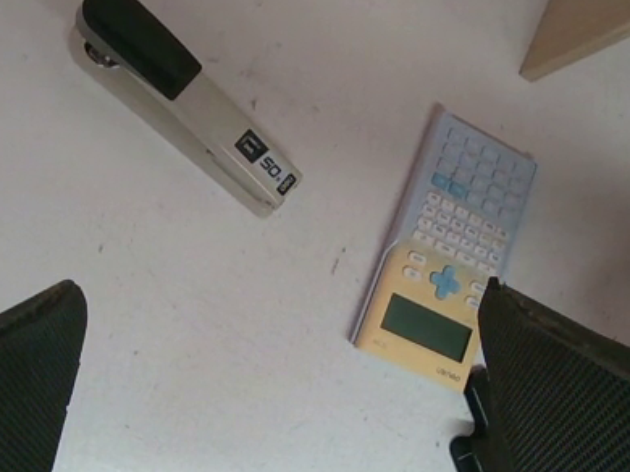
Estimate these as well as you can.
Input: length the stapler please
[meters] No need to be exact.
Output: I'd put the stapler at 0.14 m.
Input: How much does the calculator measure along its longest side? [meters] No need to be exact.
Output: Around 0.16 m, longest side.
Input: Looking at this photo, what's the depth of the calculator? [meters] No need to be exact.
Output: 0.40 m, roughly.
